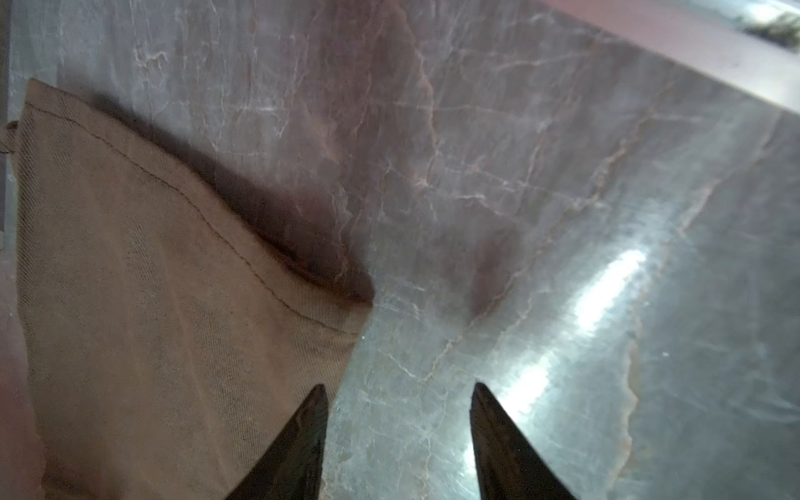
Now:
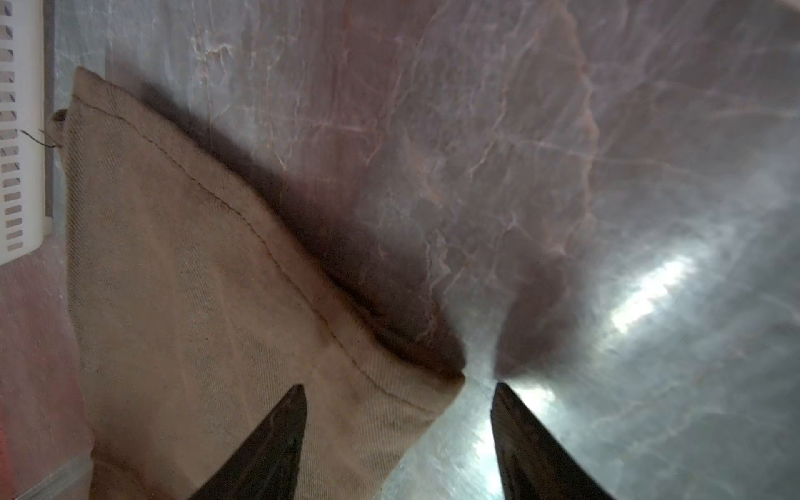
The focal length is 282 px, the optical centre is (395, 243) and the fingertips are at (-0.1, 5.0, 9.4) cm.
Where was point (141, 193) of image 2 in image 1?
[90, 185]
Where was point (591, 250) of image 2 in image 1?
[443, 179]
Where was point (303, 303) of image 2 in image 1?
[233, 255]
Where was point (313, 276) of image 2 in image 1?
[239, 228]
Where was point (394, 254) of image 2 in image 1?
[309, 209]
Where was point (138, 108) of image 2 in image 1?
[86, 110]
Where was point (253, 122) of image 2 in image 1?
[188, 113]
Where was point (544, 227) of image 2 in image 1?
[410, 166]
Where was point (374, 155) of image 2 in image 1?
[284, 128]
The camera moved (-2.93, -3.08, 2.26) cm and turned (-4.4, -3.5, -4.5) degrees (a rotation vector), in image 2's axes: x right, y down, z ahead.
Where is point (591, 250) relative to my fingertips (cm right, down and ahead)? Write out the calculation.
Match in image 1: (443, 179)
Lens distortion: small
Without the rotation = (443, 179) rotated by (4.4, 3.5, 4.5) degrees = (468, 160)
Disparity in x = 468 − 591 = -123 px
Pixels from centre = 468 − 395 = 73 px
Depth = (focal length × move right − pixels from centre × move ahead) / disparity = (282 × (-2.93) − 73 × 2.26) / (-123) = (-826.26 − 164.98) / (-123) = -991.24 / (-123) = 8.1 cm
Right of the camera = (x − centre x) × depth / focal length = (591 − 395) × 8.1 / 282 = 5.6 cm
Down from the camera = (y − centre y) × depth / focal length = (250 − 243) × 8.1 / 282 = 0.2 cm
Offset = (right, down, depth) − fingertips = (5.6, 0.2, 8.1) − (-0.1, 5.0, 9.4) = (5.7, -4.8, -1.3) cm
Would closing now pinch that exact spot? no
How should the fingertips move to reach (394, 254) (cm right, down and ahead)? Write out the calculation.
Match in image 1: (309, 209)
Lens distortion: small
Without the rotation = (309, 209) rotated by (4.4, 3.5, 4.5) degrees = (330, 182)
Disparity in y = 182 − 254 = -72 px
Pixels from centre = 182 − 243 = -61 px
Depth = (focal length × move down − pixels from centre × move ahead) / disparity = (282 × (-3.08) − (-61) × 2.26) / (-72) = (-868.56 − (-137.86)) / (-72) = -730.7 / (-72) = 10.1 cm
Right of the camera = (x − centre x) × depth / focal length = (394 − 395) × 10.1 / 282 = 0.0 cm
Down from the camera = (y − centre y) × depth / focal length = (254 − 243) × 10.1 / 282 = 0.4 cm
Offset = (right, down, depth) − fingertips = (0.0, 0.4, 10.1) − (-0.1, 5.0, 9.4) = (0.1, -4.6, 0.7) cm
Would closing now pinch that exact spot? no
